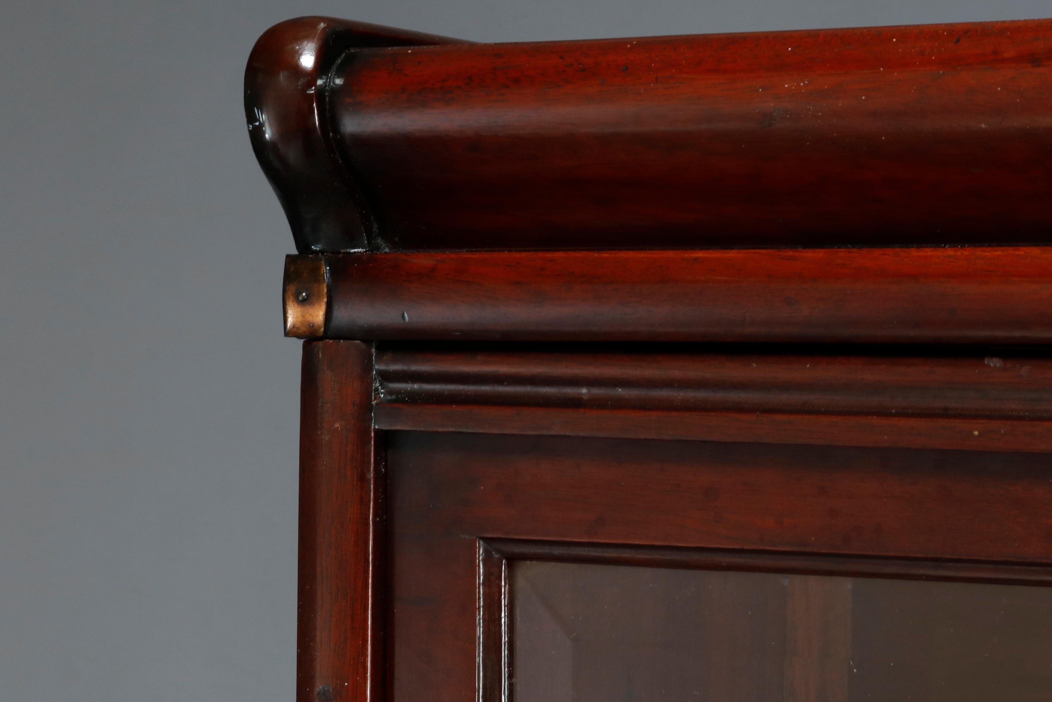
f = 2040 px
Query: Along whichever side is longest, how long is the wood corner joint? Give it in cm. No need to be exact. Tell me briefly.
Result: At full length, the wood corner joint measures close to 3cm.
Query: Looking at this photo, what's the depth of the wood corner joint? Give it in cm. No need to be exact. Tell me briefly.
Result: The wood corner joint lies at roughly 76cm from the camera.
